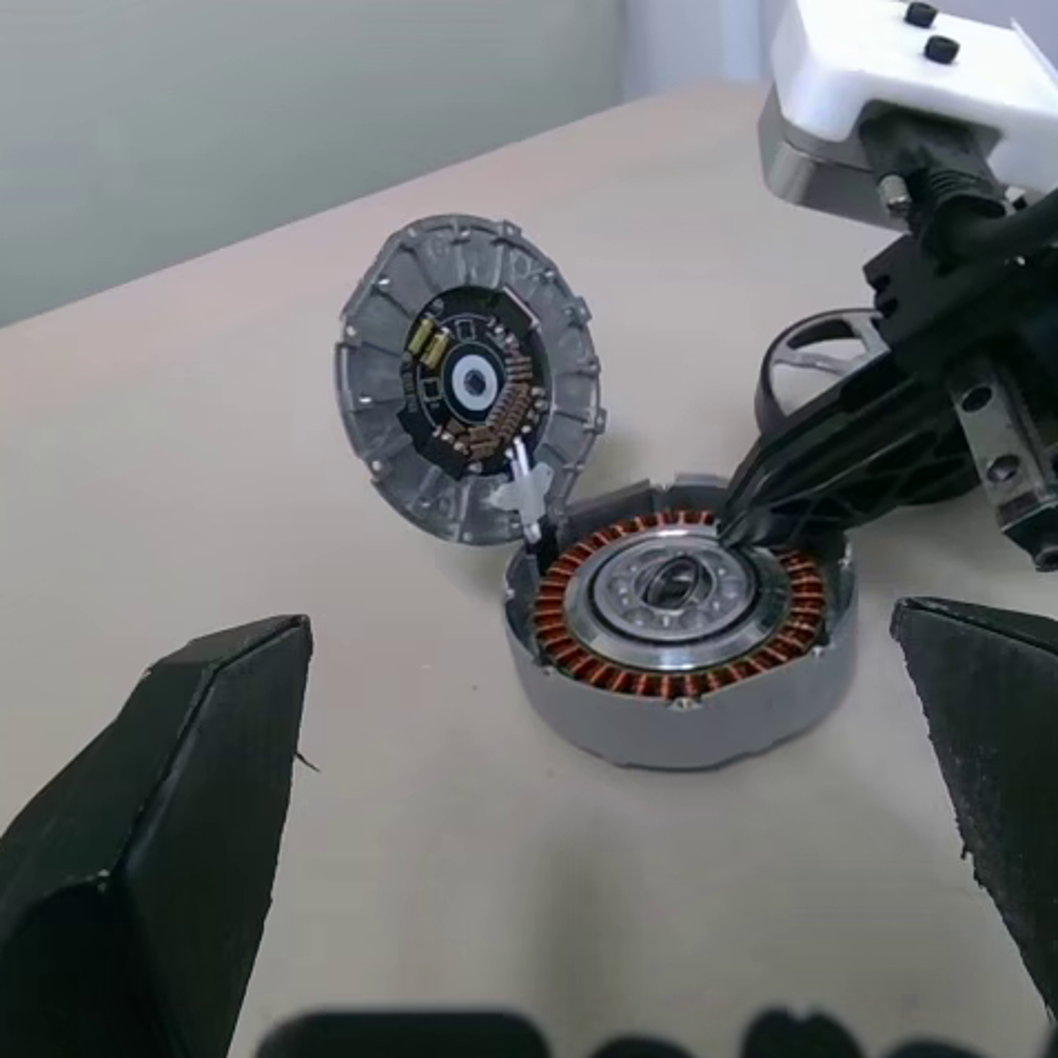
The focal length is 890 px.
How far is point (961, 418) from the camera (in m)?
0.165
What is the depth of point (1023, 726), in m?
0.080
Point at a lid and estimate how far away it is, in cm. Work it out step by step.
Pixel: (466, 360)
Opposite edges: (446, 215), (488, 542)
Size in pixels = sqrt((488 - 446)^2 + (542 - 215)^2) = 330 px
Physical size ≈ 7.9 cm
Distance = focal length * physical size / size in pixels = 890 * 7.9 / 330 = 21.3 cm
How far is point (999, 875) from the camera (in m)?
0.084
